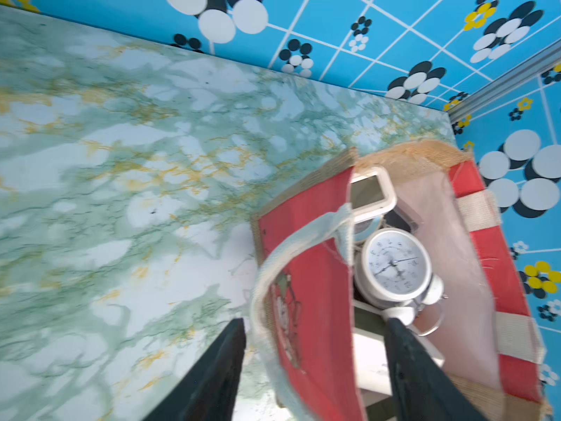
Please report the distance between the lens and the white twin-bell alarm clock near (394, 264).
about 26 centimeters
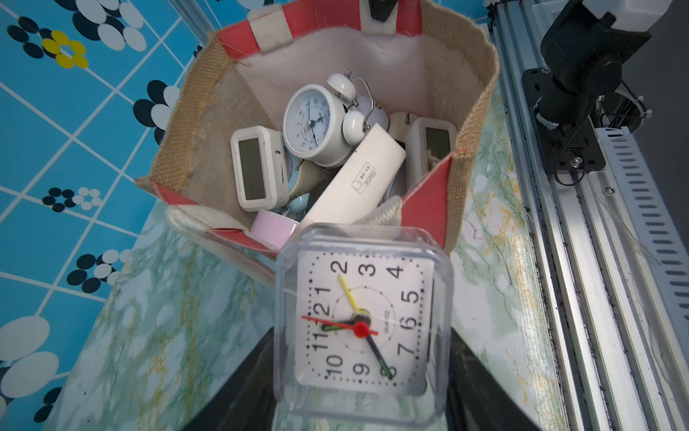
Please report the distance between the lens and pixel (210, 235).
about 16 centimeters
